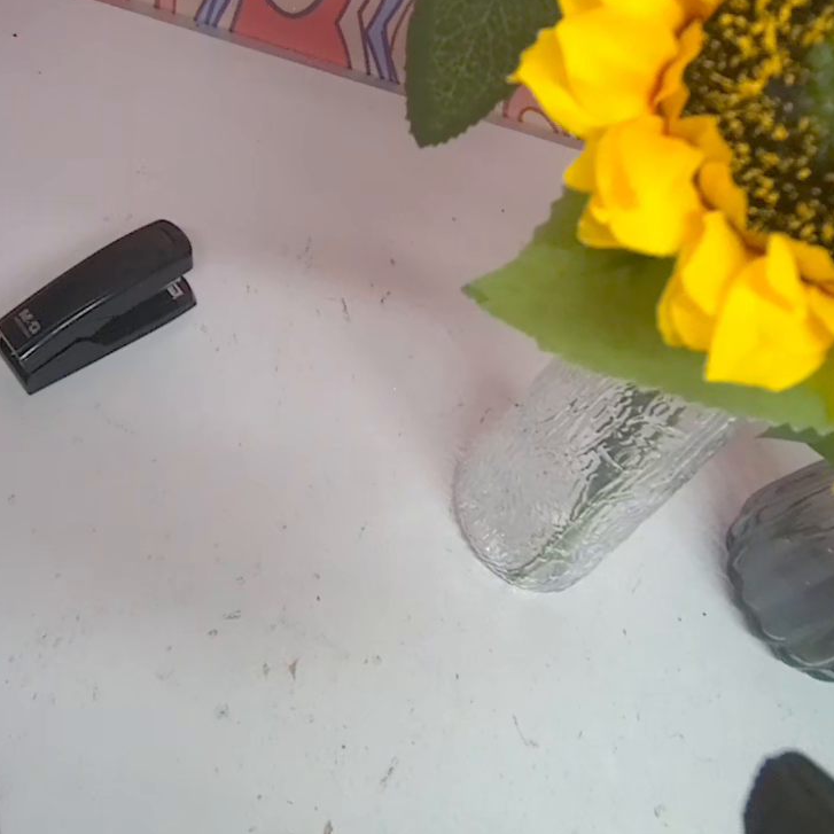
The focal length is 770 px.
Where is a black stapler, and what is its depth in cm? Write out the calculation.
Location: (119, 295)
Endpoints: (2, 354), (192, 254)
Apparent span = sqrt((192 - 2)**2 + (354 - 254)**2) = 215 px
Real span ~ 10.1 cm
Depth = focal length * real span / apparent span = 770 * 10.1 / 215 = 36.2 cm
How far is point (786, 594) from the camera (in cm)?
39.7
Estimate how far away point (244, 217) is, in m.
0.48
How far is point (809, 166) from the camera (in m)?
0.10
